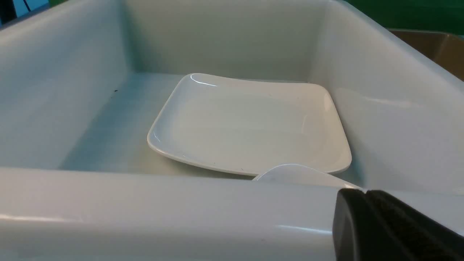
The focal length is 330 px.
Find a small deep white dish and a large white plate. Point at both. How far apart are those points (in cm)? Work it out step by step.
Small deep white dish: pixel (289, 173), depth ≈ 32.1 cm
Large white plate: pixel (236, 126), depth ≈ 44.5 cm
Offset in the image plane ≈ 7.1 cm
Depth offset = 44.5 - 32.1 = 12.4 cm
Distance = √(offset in the image plane² + depth offset²) = √(7.1² + 12.4²) = 14.3 cm
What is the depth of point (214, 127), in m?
0.440
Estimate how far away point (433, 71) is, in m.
0.290
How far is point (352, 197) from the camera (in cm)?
11.2
